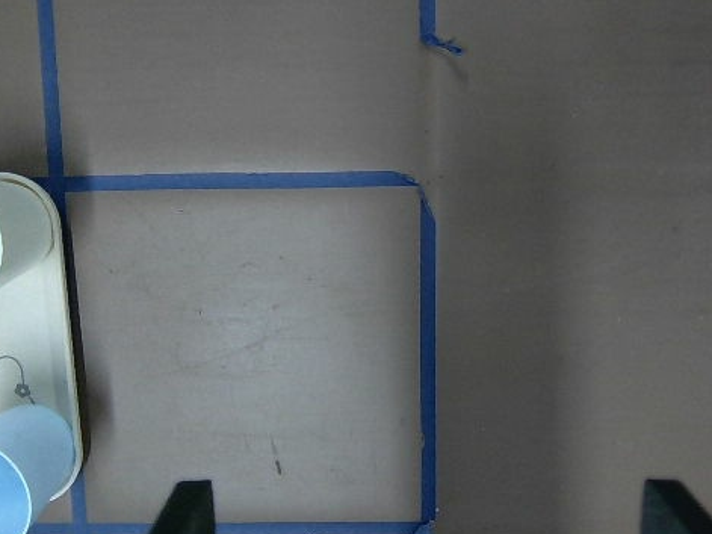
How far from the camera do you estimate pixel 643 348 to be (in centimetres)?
45.9

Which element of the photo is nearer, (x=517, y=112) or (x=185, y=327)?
(x=517, y=112)

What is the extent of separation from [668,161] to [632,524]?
24.7 centimetres

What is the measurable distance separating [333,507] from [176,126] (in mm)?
276

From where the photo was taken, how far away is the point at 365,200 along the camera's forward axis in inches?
17.75

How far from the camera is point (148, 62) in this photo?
17.45 inches

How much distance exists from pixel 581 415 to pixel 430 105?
0.229 m

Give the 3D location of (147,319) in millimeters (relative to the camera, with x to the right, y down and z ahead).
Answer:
(-138, 35, 472)

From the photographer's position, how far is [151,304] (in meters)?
0.470

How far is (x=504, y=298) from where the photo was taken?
1.500 feet

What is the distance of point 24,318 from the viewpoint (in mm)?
476

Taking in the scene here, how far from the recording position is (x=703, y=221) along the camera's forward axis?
0.443m

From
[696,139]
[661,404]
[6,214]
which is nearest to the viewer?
[6,214]

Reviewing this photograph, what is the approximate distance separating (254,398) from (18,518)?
0.158m

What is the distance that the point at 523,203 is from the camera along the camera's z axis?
44.6 cm

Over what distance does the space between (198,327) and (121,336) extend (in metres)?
0.052

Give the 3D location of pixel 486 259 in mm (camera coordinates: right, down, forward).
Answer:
(85, -5, 453)

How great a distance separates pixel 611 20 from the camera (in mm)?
425

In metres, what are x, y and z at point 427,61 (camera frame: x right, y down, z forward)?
(0.045, -0.129, 0.434)

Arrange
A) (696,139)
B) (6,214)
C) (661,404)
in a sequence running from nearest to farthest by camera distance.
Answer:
1. (6,214)
2. (696,139)
3. (661,404)

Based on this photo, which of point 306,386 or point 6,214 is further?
point 306,386

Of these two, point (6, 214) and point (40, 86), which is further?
point (40, 86)

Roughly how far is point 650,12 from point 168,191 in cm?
32.4
